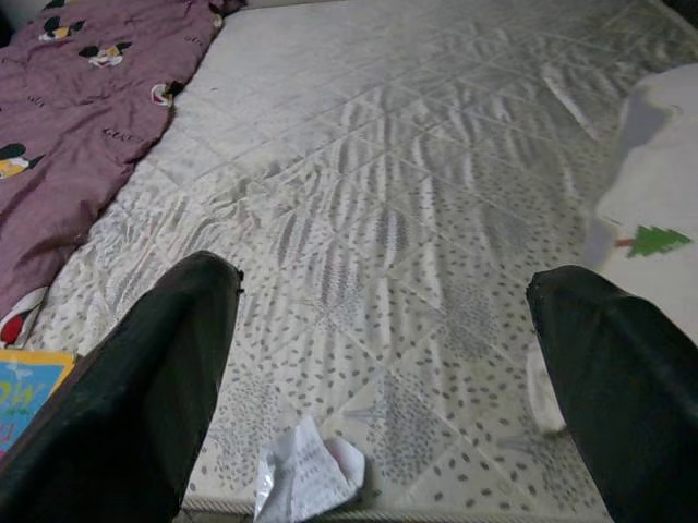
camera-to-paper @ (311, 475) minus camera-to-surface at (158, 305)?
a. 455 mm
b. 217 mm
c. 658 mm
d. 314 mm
d
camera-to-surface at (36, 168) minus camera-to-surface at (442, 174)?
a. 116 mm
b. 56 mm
a
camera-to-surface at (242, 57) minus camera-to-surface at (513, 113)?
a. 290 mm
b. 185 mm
a
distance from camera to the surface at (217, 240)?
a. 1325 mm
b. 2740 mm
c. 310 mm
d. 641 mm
d
